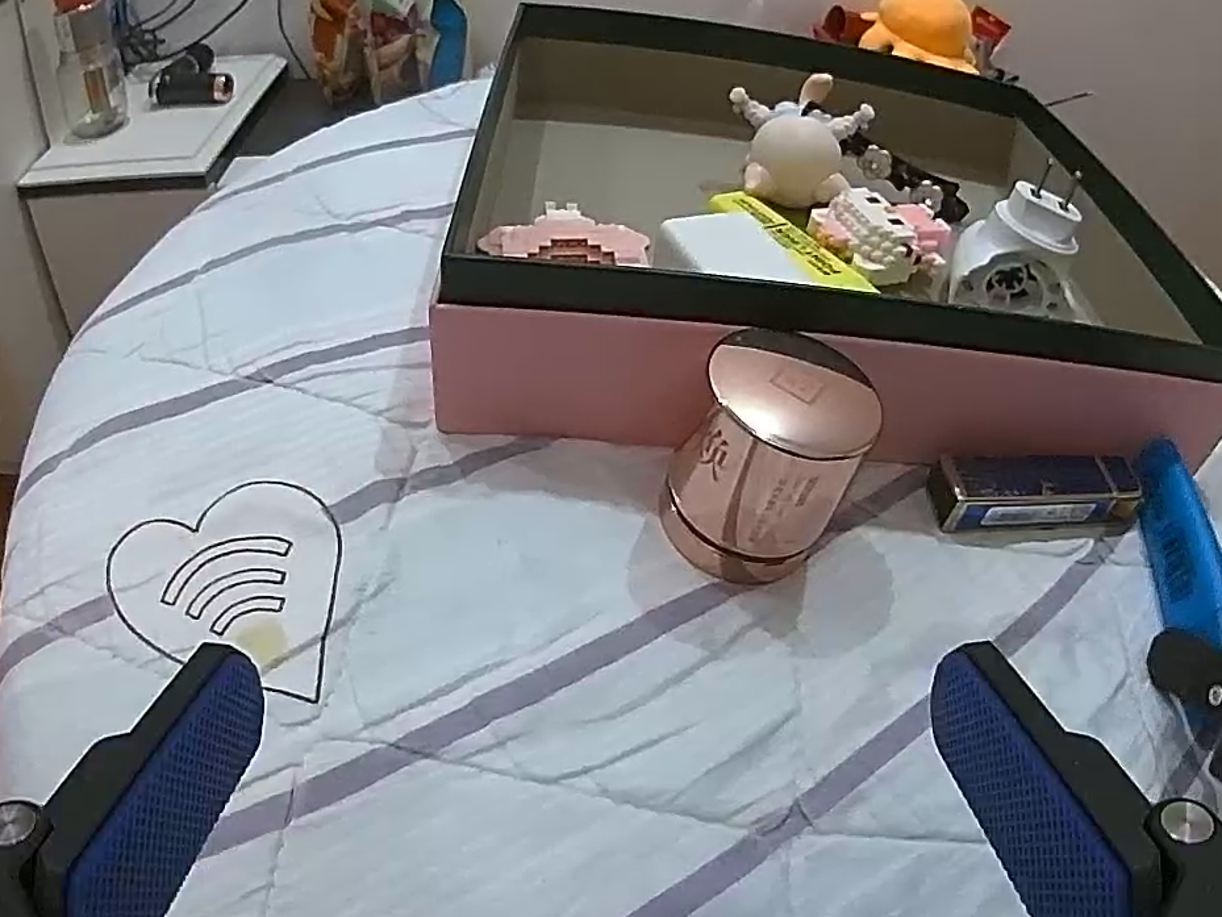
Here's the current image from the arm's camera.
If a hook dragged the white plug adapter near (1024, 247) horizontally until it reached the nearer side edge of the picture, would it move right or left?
Right

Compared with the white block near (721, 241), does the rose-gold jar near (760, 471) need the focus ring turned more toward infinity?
No

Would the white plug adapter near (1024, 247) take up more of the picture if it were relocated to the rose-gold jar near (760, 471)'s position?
Yes

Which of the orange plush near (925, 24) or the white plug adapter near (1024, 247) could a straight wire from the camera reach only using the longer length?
The orange plush

